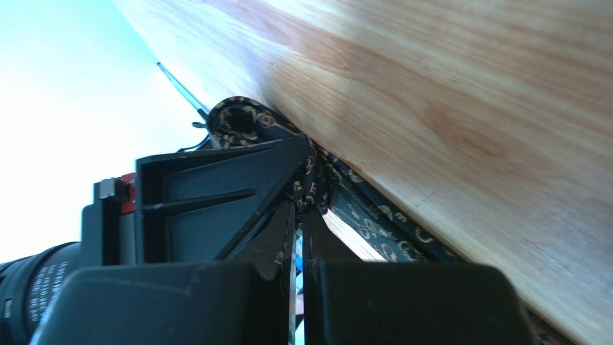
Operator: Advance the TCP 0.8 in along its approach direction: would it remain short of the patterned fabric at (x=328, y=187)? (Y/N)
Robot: N.
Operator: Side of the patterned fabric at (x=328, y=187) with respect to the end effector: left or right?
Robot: Hmm, right.
